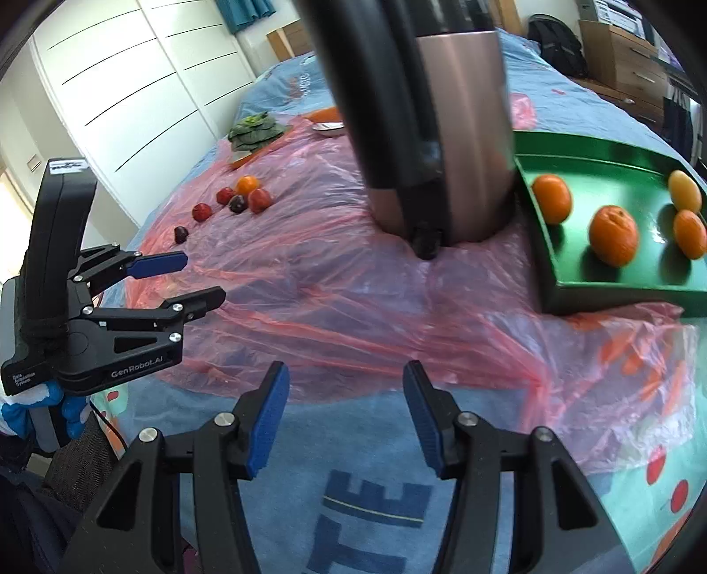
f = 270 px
closer one (the point at 511,129, the point at 160,151) - the point at 511,129
the point at 410,315 vs the point at 203,104 nearer - the point at 410,315
point-to-point distance the point at 160,151–the point at 211,341 - 51.7 in
viewer distance to the point at 279,474 - 5.4 in
the point at 279,474 to the point at 410,315 straight line - 5.1 in
